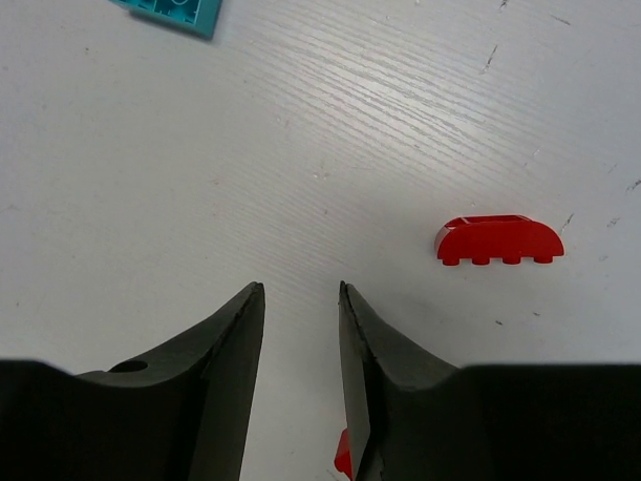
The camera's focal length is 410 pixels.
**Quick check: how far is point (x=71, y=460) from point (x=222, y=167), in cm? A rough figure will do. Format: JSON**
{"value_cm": 25}

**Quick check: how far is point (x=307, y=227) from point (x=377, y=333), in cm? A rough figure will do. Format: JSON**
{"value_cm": 17}

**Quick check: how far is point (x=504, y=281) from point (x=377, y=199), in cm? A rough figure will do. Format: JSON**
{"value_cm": 9}

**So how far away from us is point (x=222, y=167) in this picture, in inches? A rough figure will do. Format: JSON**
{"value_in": 11}

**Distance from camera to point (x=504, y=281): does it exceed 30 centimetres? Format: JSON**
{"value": false}

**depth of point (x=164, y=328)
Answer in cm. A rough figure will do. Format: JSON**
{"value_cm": 30}

